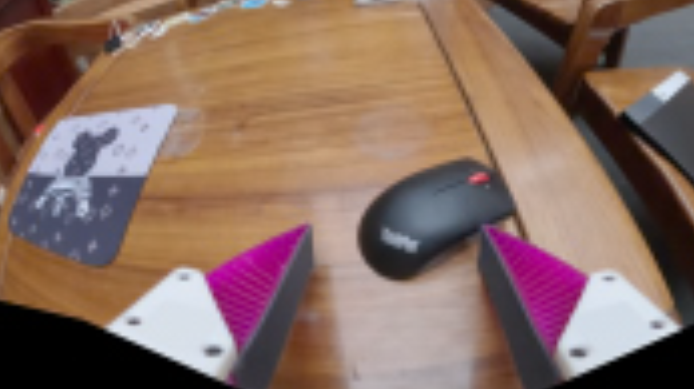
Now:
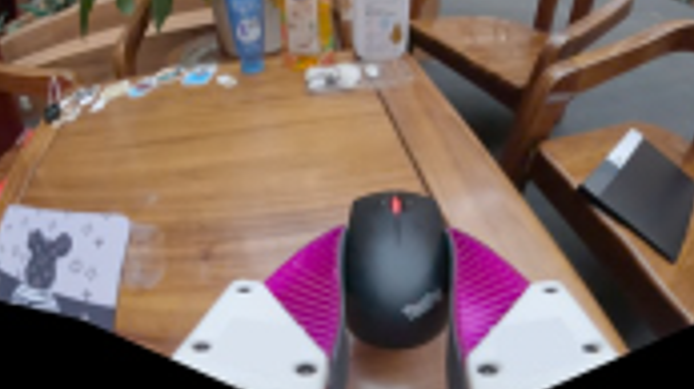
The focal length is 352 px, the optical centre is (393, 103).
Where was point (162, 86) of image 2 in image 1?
[221, 11]
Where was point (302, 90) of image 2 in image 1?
[350, 3]
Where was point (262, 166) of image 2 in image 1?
[306, 59]
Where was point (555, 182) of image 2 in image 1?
[599, 111]
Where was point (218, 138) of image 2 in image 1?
[269, 42]
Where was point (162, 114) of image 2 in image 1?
[219, 31]
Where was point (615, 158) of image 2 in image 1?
[660, 93]
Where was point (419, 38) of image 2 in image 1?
out of view
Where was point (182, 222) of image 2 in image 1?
[226, 103]
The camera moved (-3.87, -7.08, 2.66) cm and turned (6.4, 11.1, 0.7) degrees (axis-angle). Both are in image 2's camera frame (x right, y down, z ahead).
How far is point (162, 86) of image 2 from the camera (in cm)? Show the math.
In image 1: (221, 11)
Lens distortion: too large to triangulate
Depth by eye ≈ 47.3 cm
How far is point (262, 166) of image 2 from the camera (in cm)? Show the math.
In image 1: (306, 59)
Lens distortion: too large to triangulate
Depth by eye ≈ 33.9 cm
